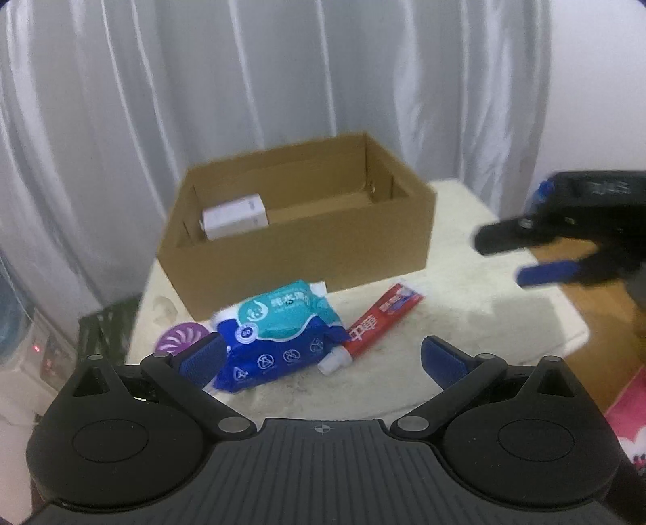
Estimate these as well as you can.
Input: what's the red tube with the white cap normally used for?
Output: It looks like toothpaste, which is used for brushing teeth.
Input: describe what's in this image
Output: A black gripper with blue pads faces a pale tabletop holding an open cardboard box and several small items, with a silvery curtain behind and another gripper at the right.
Input: Could you estimate how far the small white box @ (x=235, y=216) is from the camera? Use inches.
Output: 15.8 inches
Input: how far the purple disc @ (x=178, y=337) from the blue wipes pack @ (x=279, y=335)
Use inches.
Output: 4.0 inches
Input: Would you say the blue wipes pack @ (x=279, y=335) lies more than 20 inches from where the camera is? True or false?
Output: false
